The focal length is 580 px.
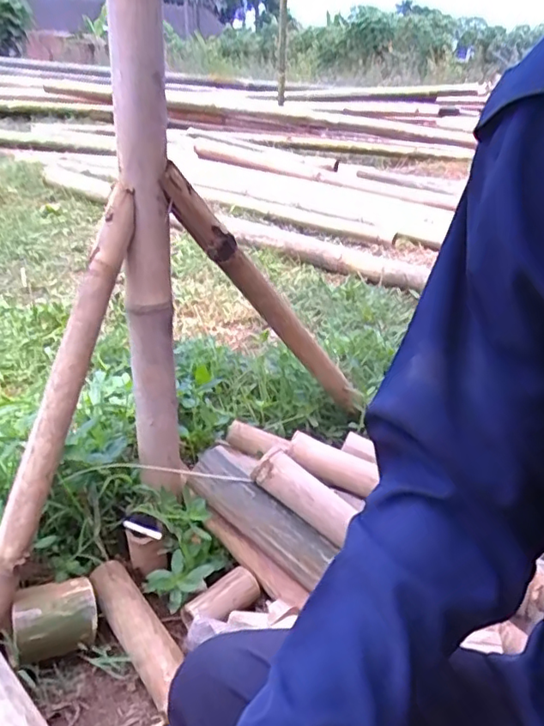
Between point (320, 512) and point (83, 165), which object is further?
point (83, 165)

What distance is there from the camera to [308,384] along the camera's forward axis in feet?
3.246

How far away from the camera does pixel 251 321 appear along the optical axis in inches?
54.56

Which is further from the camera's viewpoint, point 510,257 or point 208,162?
point 208,162

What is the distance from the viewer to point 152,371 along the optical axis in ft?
2.414

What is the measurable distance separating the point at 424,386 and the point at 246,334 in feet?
3.340

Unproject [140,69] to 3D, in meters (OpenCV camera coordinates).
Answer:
(-0.137, -0.304, 0.598)

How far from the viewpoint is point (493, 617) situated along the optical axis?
0.355 metres

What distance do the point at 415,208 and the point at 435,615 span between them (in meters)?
1.910

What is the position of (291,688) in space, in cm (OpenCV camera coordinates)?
(1.0, 17.1, 30.3)

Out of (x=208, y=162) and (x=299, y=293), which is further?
(x=208, y=162)

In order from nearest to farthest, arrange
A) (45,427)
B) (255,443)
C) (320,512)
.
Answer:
(45,427)
(320,512)
(255,443)

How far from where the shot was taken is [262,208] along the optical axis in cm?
202.3

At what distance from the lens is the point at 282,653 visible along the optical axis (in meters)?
0.323

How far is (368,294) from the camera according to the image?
59.72 inches

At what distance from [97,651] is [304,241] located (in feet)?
4.452

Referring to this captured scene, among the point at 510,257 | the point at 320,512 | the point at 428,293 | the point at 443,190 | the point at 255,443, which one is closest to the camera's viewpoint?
the point at 510,257

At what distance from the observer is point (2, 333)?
116.4 cm

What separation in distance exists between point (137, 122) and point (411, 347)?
0.441 m

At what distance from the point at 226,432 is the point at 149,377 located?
0.821 feet

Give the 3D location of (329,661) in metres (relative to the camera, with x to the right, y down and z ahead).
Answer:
(0.031, 0.161, 0.311)

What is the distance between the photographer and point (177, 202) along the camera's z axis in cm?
65.3

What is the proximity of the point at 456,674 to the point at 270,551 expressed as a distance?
0.384 m
